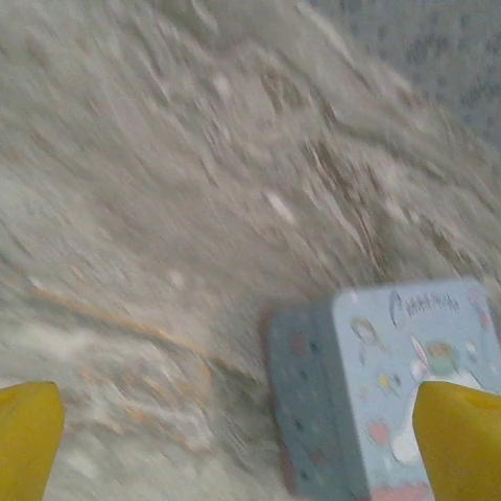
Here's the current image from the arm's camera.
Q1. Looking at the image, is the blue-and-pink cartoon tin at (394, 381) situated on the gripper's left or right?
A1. From what I can see, right.

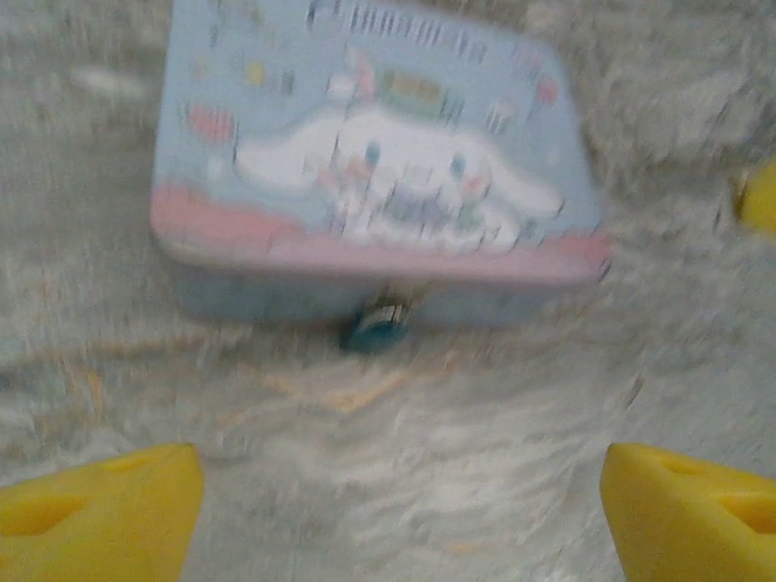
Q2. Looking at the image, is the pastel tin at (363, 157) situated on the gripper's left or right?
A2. From what I can see, left.

